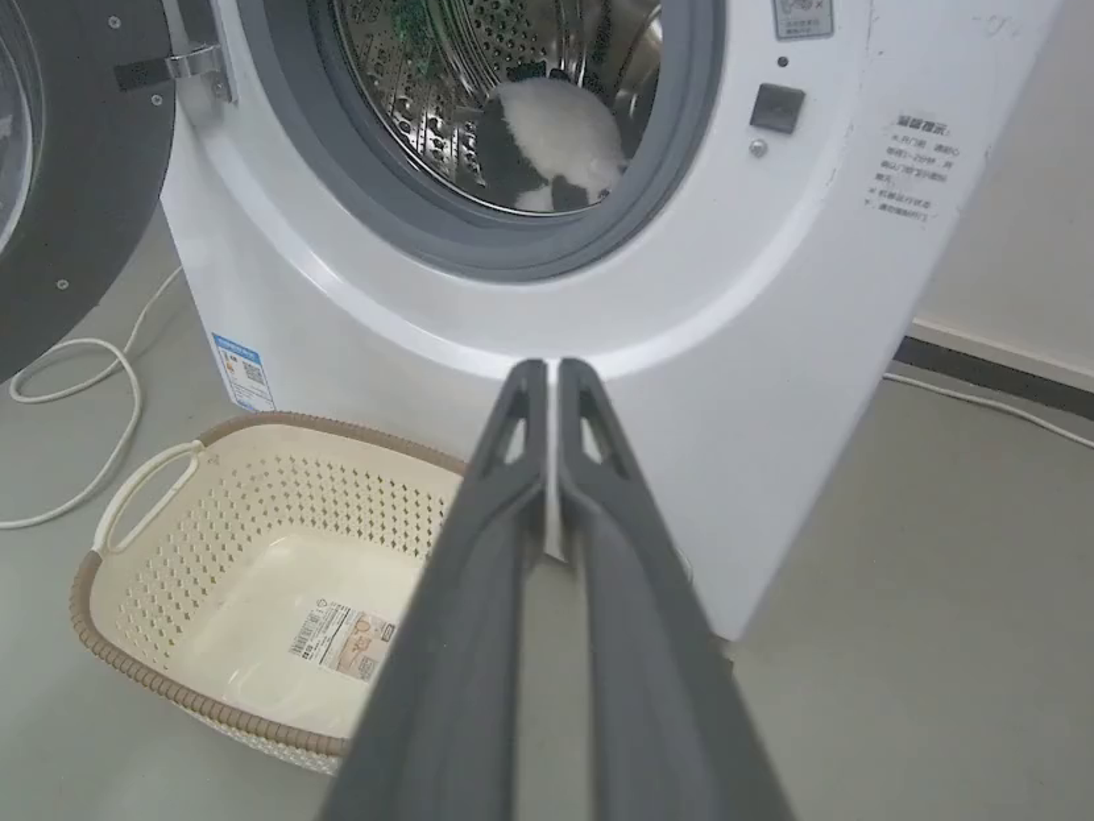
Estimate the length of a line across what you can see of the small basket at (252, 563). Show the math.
Physical size ~ 25.1 cm
Endpoints: (188, 714), (315, 418)
Apparent size = sqrt((315 - 188)**2 + (714 - 418)**2) = 322 px
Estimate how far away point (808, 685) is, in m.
0.573
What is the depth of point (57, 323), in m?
0.474
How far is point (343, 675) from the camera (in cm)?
55.6
